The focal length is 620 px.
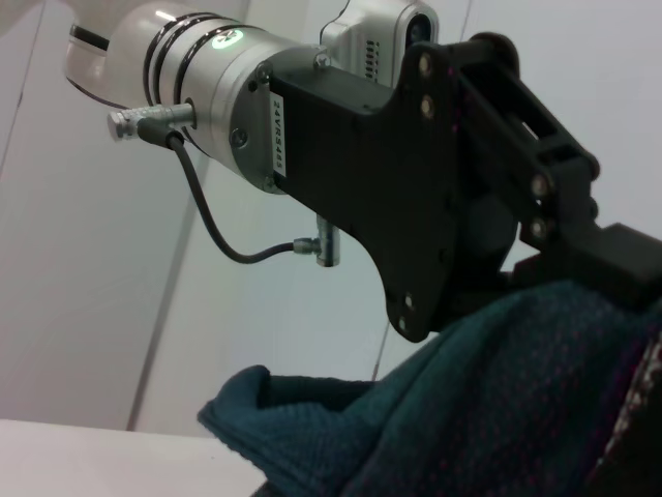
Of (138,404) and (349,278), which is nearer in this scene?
(349,278)

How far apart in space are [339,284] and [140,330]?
63.7cm

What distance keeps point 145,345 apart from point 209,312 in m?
0.289

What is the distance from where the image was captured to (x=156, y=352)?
3.797 ft

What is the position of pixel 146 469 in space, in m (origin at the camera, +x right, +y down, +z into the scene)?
(-0.179, 0.205, 0.591)

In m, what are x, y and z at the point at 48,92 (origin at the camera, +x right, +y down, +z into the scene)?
(-0.497, -0.271, 1.085)

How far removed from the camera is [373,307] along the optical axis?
623 mm

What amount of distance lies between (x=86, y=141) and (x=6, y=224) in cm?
19.6

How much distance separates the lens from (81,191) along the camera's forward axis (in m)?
1.122

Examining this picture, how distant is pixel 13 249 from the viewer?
1097 mm

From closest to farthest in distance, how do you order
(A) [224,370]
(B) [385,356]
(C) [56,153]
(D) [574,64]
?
(D) [574,64], (B) [385,356], (A) [224,370], (C) [56,153]

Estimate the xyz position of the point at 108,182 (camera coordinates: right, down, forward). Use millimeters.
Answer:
(-414, -123, 1137)

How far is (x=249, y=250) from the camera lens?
2.915ft

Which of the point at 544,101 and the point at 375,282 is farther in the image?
the point at 375,282

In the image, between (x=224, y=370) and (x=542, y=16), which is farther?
(x=224, y=370)

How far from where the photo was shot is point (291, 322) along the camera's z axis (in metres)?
0.750

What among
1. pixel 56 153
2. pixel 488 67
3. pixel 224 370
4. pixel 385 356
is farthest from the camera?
pixel 56 153

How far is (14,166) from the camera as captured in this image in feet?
3.542

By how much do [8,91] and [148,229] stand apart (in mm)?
322

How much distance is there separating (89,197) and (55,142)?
0.108 meters

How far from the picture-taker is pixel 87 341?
115.7 centimetres

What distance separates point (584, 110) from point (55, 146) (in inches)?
36.56

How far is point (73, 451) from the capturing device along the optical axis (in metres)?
0.592
